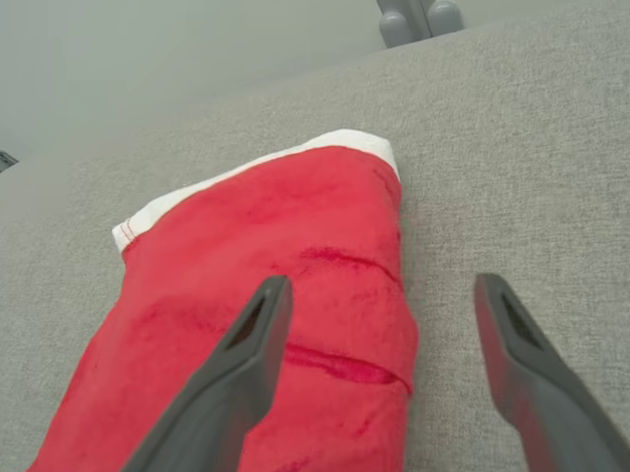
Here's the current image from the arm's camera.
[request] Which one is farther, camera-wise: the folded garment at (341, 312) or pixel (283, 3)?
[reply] pixel (283, 3)
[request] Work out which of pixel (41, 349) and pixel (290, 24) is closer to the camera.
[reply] pixel (41, 349)
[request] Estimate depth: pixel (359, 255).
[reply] 17.1 cm
